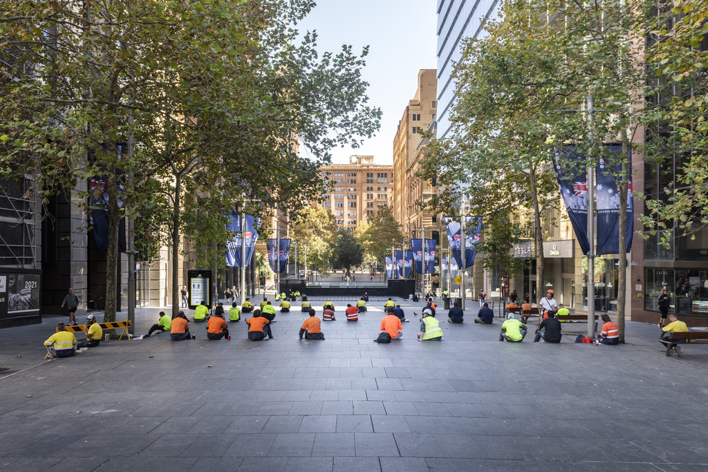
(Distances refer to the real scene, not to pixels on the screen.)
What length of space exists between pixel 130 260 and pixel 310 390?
1478 cm

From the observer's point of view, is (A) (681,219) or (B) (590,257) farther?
(B) (590,257)

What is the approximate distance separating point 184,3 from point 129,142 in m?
7.62

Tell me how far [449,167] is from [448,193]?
173 cm

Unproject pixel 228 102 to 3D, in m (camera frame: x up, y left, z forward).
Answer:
(4.64, 4.36, 19.81)

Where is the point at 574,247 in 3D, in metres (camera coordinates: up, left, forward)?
(-0.75, -13.96, 36.16)

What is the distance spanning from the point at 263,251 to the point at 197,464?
71895mm

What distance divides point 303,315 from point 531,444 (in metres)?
23.7

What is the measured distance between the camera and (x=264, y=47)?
23781 mm

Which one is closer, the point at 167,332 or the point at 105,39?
the point at 105,39

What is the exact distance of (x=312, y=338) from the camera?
1967cm

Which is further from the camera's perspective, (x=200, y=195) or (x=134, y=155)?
(x=200, y=195)

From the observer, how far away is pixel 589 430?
9.09 meters

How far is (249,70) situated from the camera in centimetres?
2250

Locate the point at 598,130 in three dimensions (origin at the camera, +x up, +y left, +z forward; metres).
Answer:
(3.52, -8.18, 19.08)

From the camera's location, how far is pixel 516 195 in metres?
32.1

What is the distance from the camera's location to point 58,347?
52.8 feet

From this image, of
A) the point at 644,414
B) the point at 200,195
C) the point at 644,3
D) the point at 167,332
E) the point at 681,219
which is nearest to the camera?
the point at 644,414

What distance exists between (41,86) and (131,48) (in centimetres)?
272

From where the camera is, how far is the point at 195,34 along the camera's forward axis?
587 inches

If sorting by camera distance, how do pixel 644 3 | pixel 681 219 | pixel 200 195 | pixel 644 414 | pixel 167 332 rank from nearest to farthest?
pixel 644 414
pixel 681 219
pixel 644 3
pixel 167 332
pixel 200 195

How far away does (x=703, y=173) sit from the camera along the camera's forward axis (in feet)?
43.0

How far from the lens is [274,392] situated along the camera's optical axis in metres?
11.5
